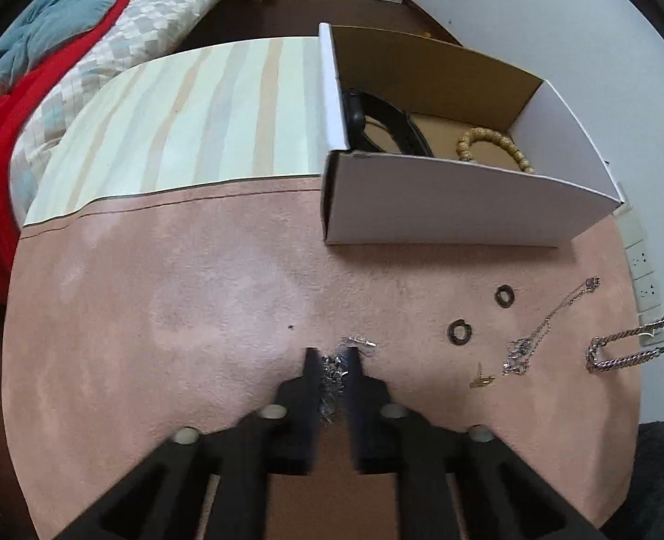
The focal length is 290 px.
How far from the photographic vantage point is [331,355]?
13.1cm

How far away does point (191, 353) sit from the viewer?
0.125 meters

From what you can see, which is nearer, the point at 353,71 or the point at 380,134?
the point at 353,71

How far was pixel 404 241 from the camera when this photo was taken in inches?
5.96

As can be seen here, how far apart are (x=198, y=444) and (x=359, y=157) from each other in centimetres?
9.8

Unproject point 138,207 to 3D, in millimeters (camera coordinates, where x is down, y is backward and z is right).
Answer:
(-42, -150, -124)

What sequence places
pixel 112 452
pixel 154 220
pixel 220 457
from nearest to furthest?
1. pixel 220 457
2. pixel 112 452
3. pixel 154 220

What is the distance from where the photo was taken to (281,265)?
0.145 m

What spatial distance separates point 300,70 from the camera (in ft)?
0.686

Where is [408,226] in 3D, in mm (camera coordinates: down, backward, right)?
(-21, -135, 37)

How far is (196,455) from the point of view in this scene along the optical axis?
0.189ft

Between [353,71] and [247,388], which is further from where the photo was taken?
[353,71]

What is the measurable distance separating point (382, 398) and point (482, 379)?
0.255 feet

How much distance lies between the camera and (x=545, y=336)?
14.2 cm

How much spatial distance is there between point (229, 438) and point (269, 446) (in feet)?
0.039

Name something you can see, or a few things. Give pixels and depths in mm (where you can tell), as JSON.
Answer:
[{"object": "gold earring", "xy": [482, 380], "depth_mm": 130}, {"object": "black watch", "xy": [388, 123], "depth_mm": 176}, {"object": "white box", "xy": [468, 207], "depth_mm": 117}, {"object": "striped cloth", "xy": [197, 119], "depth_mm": 180}, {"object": "bead bracelet", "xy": [496, 147]}, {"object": "fine pendant necklace", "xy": [519, 356]}]

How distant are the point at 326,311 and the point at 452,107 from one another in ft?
0.606

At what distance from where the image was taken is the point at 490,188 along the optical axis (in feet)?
0.334
